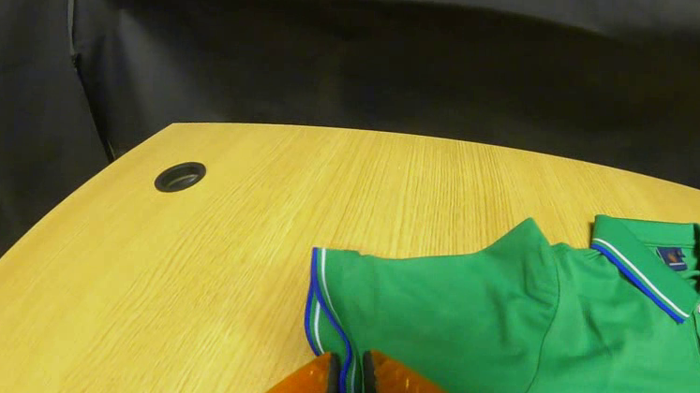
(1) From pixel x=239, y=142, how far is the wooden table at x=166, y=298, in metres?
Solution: 0.212
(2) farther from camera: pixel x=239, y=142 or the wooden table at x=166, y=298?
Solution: pixel x=239, y=142
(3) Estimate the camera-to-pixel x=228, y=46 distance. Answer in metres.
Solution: 0.319
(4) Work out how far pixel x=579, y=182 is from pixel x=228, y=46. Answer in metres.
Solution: 0.447
